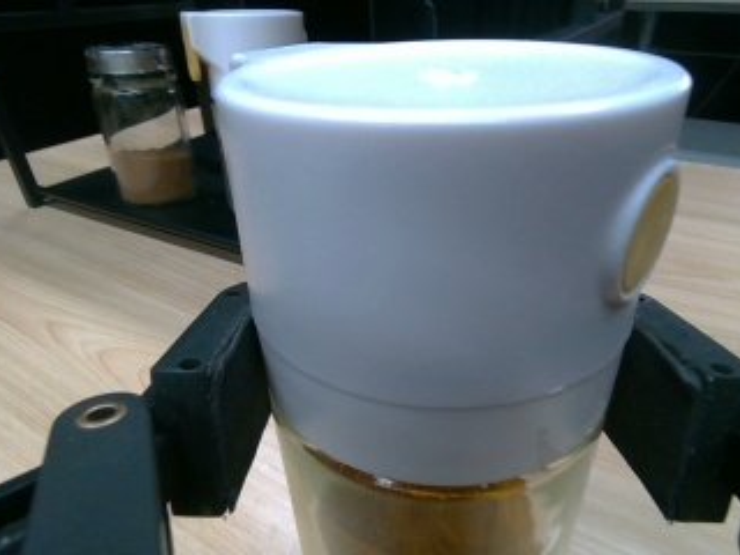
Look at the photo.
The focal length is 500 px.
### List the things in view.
I can see black gripper jaws, a clear container with a big white top, a glass jar of brown powder, another white-topped item, a black rack and a wood-grain table.

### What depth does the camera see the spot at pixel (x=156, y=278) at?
28.7 centimeters

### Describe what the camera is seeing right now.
A black two-jaw gripper is around a clear container with a white top and a yellowish oval on its side, above a light wood table, with a jar of brown powder on a black rack behind.

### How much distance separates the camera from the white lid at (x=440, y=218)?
4.7 centimeters

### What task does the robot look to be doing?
It seems to be gripping a white-topped seasoning container, probably to pick it up from or return it to the rack.

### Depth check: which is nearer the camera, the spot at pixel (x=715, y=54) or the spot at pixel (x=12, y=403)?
The spot at pixel (x=12, y=403)

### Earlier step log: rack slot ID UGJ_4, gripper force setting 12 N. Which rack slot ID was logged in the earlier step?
The logged rack slot ID was UGJ_4.

